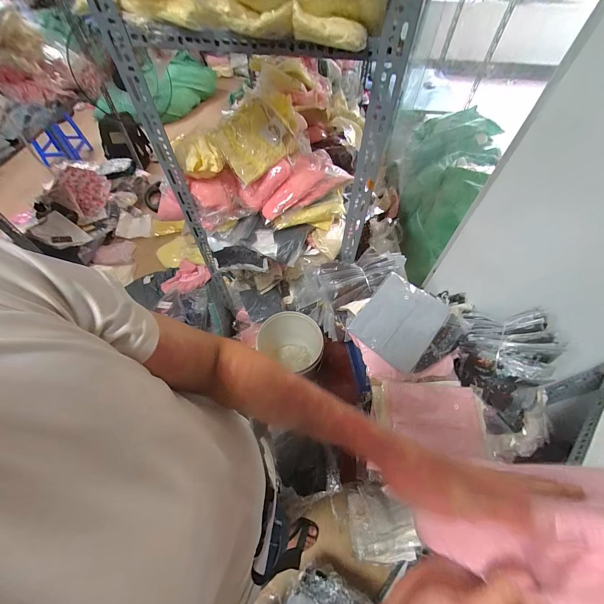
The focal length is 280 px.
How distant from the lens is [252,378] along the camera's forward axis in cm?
35.2

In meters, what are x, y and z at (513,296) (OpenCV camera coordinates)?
(0.921, -0.022, 1.209)

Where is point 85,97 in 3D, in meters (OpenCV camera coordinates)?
(-1.253, -1.187, 1.605)

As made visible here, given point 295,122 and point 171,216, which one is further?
point 171,216

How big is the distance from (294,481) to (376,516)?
34.0cm

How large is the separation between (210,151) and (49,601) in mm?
927

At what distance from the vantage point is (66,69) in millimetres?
1515

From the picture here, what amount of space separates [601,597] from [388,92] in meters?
0.795

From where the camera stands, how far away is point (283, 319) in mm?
1346

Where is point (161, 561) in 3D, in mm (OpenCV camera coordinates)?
(-99, 182, 194)

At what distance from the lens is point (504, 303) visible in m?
1.234

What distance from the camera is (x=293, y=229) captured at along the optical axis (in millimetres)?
993

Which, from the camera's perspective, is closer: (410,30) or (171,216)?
(410,30)

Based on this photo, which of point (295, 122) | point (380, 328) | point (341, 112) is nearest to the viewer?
point (380, 328)

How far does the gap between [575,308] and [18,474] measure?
1.519m

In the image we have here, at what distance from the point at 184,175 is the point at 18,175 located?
1721 mm

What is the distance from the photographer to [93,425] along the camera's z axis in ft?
0.637

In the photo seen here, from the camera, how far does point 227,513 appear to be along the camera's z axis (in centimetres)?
27.6

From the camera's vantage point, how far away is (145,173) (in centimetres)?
220.1

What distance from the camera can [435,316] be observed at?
79.5cm

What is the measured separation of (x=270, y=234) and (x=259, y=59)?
111.1 cm

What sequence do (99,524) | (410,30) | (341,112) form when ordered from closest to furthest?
(99,524)
(410,30)
(341,112)

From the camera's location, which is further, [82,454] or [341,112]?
[341,112]
